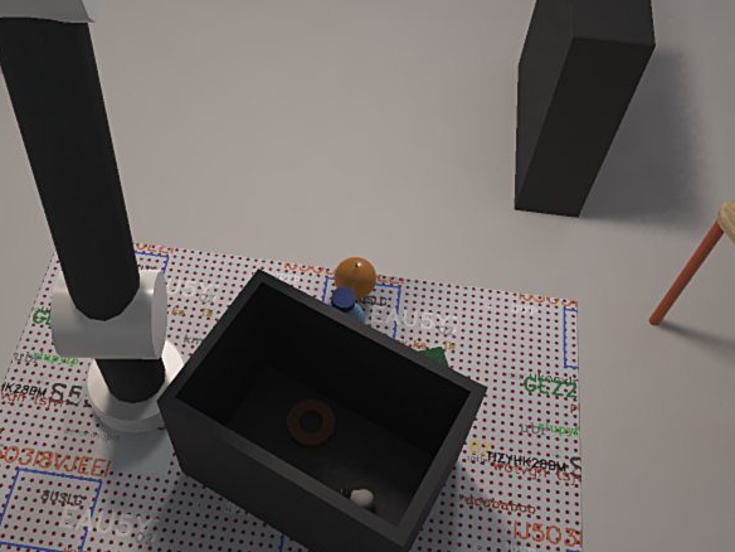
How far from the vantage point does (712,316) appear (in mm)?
2226

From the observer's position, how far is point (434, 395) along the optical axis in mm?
974

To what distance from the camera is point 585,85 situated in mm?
1965

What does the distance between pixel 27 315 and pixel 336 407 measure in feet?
4.171

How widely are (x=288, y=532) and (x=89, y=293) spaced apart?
38.1 cm

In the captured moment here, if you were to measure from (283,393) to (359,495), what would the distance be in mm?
180

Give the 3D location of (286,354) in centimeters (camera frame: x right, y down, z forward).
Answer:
(-10.7, 10.4, 110.6)

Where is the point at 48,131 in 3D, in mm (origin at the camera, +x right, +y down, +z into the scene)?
(-283, -128, 731)

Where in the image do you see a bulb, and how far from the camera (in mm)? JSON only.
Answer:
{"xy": [359, 497], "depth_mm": 1048}

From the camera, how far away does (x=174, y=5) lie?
2763mm

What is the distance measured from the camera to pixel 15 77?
69.5cm

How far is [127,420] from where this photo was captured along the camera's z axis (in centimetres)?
107.4

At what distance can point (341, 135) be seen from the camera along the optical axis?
8.180 feet

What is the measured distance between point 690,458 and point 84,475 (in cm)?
147.3

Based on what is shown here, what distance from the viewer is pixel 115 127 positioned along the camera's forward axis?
245.9 centimetres
